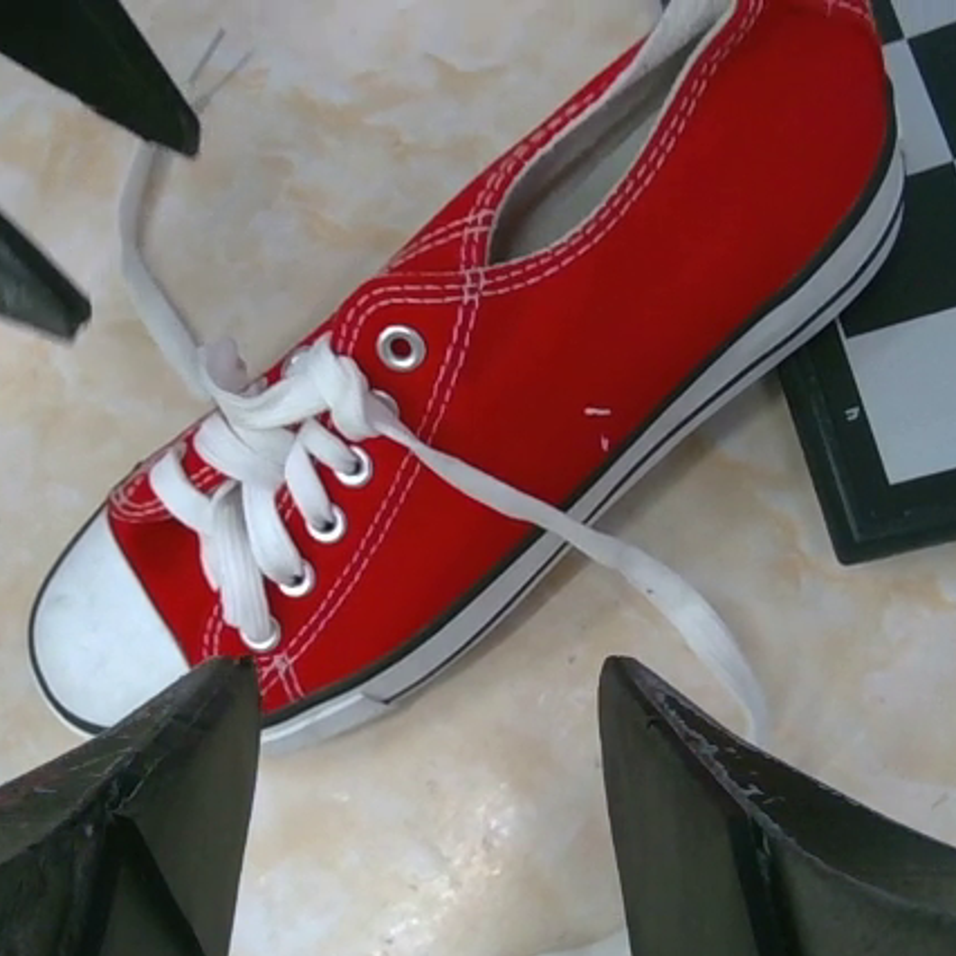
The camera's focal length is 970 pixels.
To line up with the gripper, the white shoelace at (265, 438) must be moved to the right in this image.
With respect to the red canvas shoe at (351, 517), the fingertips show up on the right side of the frame.
